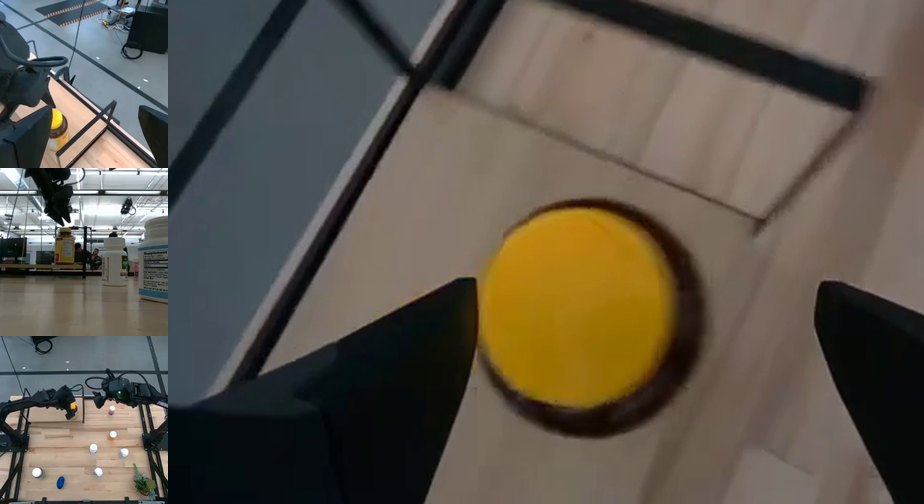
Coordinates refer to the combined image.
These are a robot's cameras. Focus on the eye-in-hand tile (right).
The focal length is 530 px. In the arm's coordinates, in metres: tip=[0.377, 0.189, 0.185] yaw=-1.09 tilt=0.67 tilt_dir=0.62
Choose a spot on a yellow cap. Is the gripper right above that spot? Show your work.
Yellow cap: pixel (579, 310)
Going straight down, the gripper lands at: (660, 317)
Offset right in the picture ≈ -0.018 m
Offset up in the picture ≈ 0.002 m
Picture right, in the arm's axes = (cos(yaw), sin(yaw)) = (cos(-1.09), sin(-1.09)) = (0.462, -0.887)
Picture up, in the arm's axes = (-sin(yaw), cos(yaw)) = (0.887, 0.462)
Move = offset right × picture right + offset up × picture up = -0.018 × (0.462, -0.887) + 0.002 × (0.887, 0.462) = (-0.007, 0.017) m
New position = tip + move = (0.377, 0.189) + (-0.007, 0.017) = (0.370, 0.206) m
Distance to move = √((-0.007)² + 0.017²) = 0.018 m
Lined up (within 0.02 m)? 0.018 < 0.02, so yes
